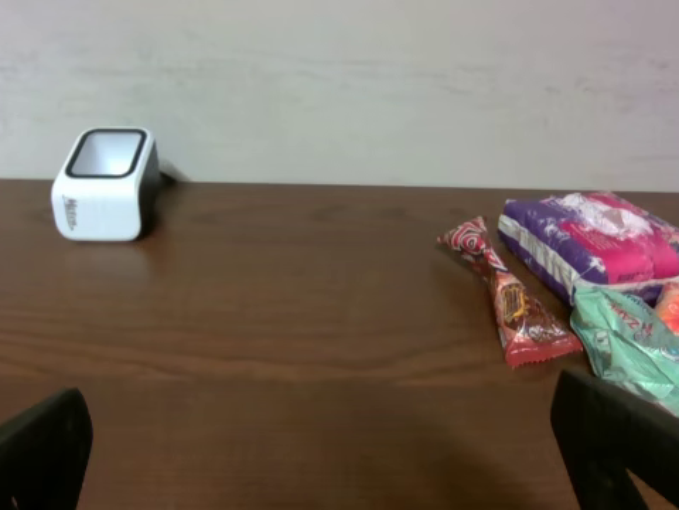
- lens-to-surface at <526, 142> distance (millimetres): 581
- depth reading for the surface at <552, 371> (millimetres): 339
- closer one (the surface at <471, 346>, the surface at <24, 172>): surface at <471, 346>
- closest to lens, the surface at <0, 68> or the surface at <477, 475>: surface at <477, 475>
